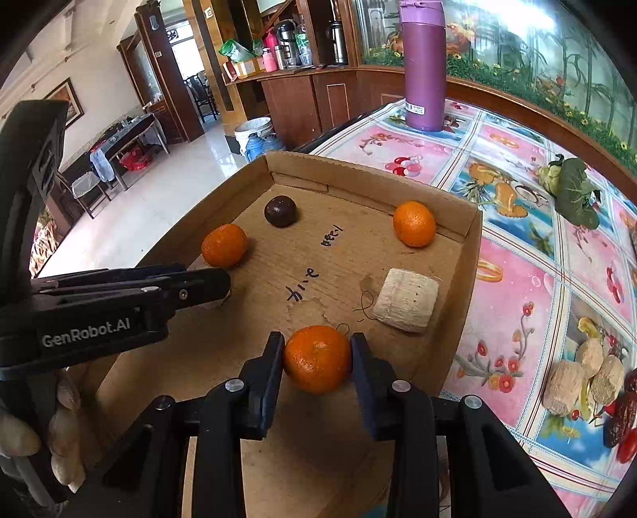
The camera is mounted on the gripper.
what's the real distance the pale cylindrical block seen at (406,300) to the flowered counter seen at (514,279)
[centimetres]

About 10.7 centimetres

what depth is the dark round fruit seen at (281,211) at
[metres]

About 0.187 metres

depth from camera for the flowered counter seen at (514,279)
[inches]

About 5.5 inches

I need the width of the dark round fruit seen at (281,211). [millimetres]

About 27 millimetres

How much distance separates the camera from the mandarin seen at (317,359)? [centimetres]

About 10.1 centimetres

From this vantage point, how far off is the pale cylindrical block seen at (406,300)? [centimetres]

About 11.5 centimetres

